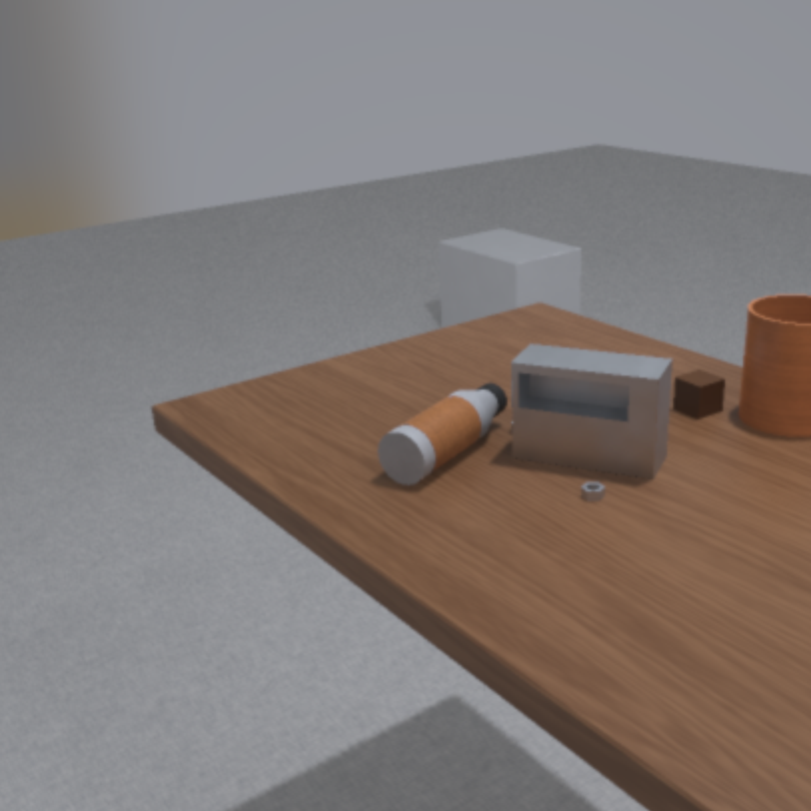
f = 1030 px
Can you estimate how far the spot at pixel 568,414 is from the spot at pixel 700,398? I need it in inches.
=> about 6.3 in
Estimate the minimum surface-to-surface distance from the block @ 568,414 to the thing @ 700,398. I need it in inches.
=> about 3.4 in
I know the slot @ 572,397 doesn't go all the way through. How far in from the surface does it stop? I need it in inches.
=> about 1.0 in
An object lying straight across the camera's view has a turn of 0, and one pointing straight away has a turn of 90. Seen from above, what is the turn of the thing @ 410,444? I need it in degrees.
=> about 55°
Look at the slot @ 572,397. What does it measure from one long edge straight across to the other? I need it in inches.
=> about 1.2 in
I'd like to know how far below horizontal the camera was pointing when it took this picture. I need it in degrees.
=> about 22°
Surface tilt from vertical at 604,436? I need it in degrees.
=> about 0°
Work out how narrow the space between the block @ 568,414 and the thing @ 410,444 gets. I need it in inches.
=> about 1.1 in
